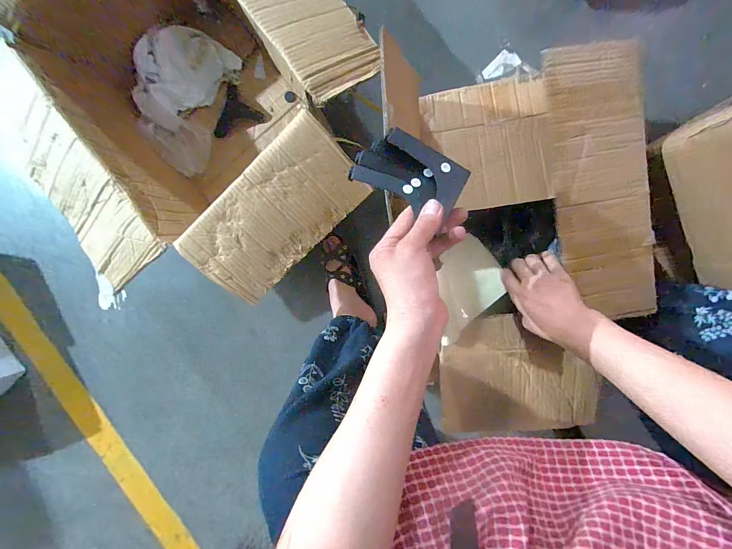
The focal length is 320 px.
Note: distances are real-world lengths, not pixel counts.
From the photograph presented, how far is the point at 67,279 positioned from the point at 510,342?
1074 mm

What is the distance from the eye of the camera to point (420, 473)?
29.8cm

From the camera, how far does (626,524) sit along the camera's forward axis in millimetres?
286

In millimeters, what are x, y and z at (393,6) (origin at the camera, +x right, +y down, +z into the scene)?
(61, -589, 702)

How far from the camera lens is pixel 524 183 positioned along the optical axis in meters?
0.504

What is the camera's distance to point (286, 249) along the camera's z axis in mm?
565

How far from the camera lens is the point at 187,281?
0.854 m

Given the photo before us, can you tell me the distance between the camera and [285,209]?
540 mm

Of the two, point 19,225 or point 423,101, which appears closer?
point 423,101

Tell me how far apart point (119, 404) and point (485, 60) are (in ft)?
4.224

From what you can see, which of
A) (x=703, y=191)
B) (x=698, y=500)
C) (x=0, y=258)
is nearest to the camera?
(x=698, y=500)

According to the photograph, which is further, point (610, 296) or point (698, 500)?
point (610, 296)

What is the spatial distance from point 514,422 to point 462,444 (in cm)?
24.5

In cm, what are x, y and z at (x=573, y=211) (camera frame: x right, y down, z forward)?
(30.1, -9.1, 46.4)

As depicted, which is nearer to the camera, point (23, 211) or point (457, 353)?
point (457, 353)

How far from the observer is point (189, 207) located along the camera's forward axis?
70.6cm

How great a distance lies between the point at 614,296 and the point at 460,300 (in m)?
0.217

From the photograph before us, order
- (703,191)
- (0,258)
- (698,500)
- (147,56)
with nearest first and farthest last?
(698,500), (703,191), (147,56), (0,258)

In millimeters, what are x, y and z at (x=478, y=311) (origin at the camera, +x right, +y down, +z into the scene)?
(191, 62, 541)

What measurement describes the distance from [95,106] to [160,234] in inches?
13.18

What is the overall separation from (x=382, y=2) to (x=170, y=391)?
1119 millimetres

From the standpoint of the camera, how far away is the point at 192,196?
735 mm

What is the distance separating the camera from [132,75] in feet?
2.301
